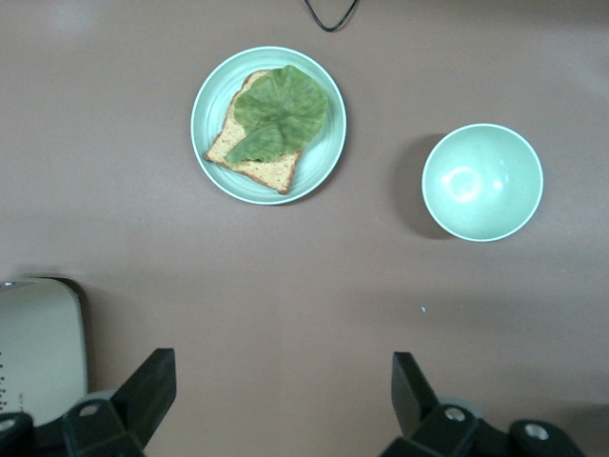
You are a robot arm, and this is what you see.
The green plate at <214, 109>: how far in front of the fingers, along the direction the hand points (centimetres)? 33.8 cm
Find the offset of the green bowl at <483, 180> from the fingertip point, expressed in the gripper frame. Give it in centimetres. right by 23.0 cm / up by 10.1 cm / forward by 30.5 cm
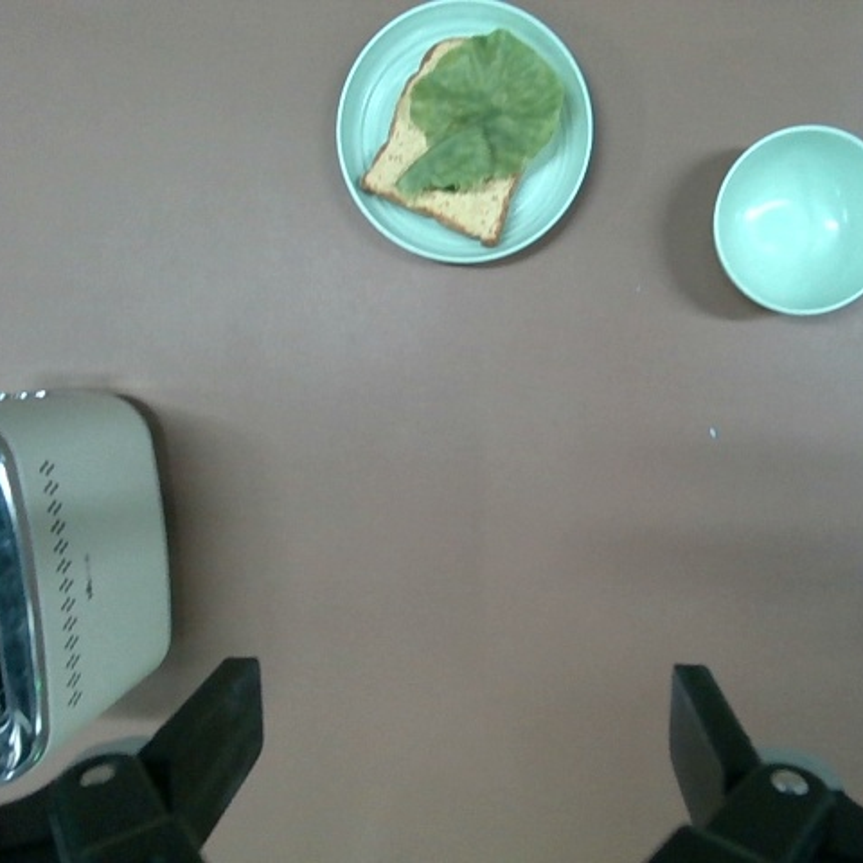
The toaster at <49, 576>: how far in front of the fingers, along the direction the hand points (centimetres)? 28.1 cm
